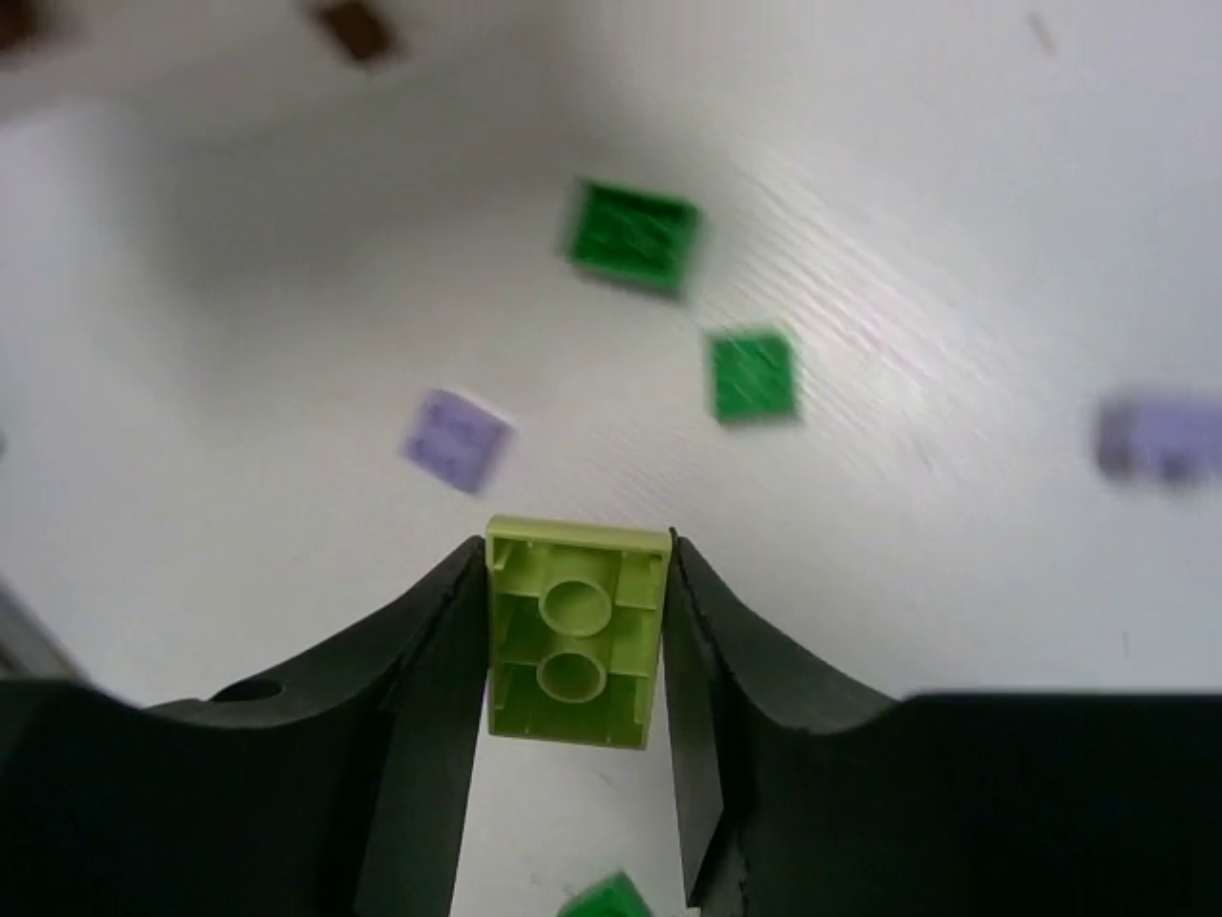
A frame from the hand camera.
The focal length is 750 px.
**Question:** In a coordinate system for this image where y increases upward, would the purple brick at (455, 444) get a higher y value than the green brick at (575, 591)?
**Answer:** yes

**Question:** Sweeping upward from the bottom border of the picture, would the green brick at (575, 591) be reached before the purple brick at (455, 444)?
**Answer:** yes

